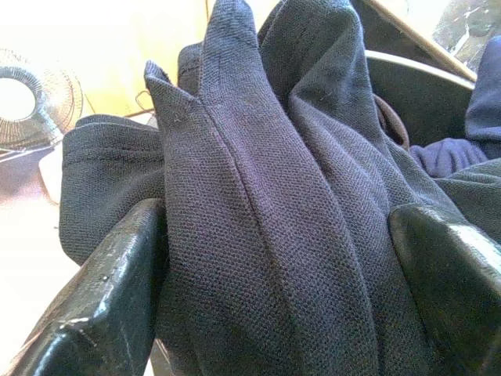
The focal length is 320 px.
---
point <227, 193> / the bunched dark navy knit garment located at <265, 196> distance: 1.0 centimeters
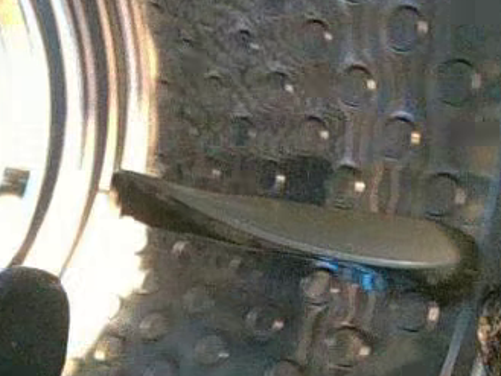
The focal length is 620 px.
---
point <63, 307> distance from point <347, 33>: 30.4 centimeters
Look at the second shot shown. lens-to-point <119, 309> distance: 44.7 centimeters
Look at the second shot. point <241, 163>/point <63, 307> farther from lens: Point <241, 163>
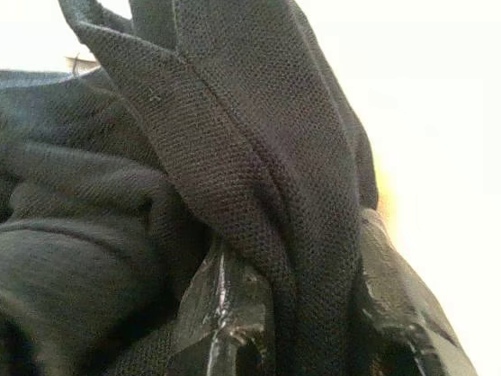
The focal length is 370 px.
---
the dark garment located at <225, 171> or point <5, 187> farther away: Point <5, 187>
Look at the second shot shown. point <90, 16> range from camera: 50.2 centimeters
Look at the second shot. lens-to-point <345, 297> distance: 33.5 centimeters
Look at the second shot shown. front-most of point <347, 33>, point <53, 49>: Point <347, 33>
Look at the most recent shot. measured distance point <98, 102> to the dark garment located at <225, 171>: 6.1 centimeters
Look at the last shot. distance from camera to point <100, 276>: 7.3 centimeters
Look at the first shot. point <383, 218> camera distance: 9.2 centimeters
